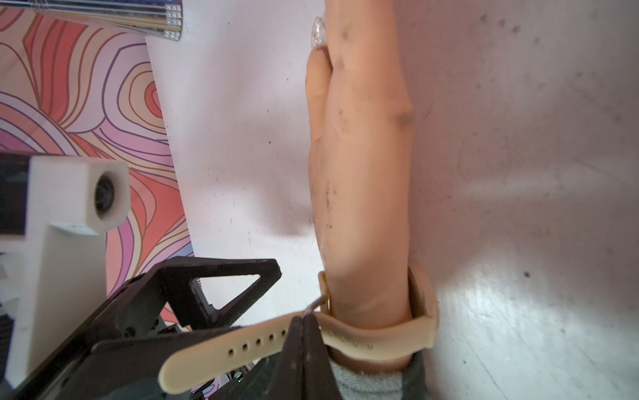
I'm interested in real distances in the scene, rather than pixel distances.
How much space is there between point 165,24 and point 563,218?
44.1 centimetres

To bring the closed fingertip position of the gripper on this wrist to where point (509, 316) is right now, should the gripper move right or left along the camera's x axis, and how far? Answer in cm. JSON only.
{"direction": "right", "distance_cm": 8.3}

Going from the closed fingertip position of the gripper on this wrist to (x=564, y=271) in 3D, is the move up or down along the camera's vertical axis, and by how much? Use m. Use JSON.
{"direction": "up", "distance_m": 0.027}

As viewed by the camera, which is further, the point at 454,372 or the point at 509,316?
the point at 454,372

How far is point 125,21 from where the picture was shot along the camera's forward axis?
29.1 cm

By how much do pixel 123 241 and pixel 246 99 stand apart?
52.4 cm

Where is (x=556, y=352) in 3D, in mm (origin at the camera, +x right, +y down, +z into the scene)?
(94, 54, 85)

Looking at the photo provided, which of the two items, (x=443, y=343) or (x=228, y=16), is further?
(x=228, y=16)

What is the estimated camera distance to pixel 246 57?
8.19 inches

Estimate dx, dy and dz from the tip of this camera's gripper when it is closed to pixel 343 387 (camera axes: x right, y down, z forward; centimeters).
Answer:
(1.4, 2.7, 0.4)

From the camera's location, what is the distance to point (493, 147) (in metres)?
0.086

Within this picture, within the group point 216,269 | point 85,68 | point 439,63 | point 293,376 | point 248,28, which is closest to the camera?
point 293,376

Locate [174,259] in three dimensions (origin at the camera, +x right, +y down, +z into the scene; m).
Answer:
(-0.102, 0.042, 0.167)

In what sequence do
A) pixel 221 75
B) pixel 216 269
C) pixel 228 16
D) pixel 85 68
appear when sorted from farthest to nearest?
pixel 85 68, pixel 221 75, pixel 228 16, pixel 216 269

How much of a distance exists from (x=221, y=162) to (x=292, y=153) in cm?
17.1

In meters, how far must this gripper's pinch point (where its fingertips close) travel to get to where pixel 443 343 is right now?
0.077

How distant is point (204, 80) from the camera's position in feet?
1.000

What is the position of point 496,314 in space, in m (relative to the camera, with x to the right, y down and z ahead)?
(0.081, 0.047, 0.098)

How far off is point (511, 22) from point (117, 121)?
709 millimetres

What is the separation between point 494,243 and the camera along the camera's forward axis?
0.093 metres

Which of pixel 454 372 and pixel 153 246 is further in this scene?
pixel 153 246

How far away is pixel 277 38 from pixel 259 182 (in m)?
0.121

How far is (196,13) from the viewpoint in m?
0.284

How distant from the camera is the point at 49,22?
1.544ft

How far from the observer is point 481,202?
0.093 metres

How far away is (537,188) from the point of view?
3.14 inches
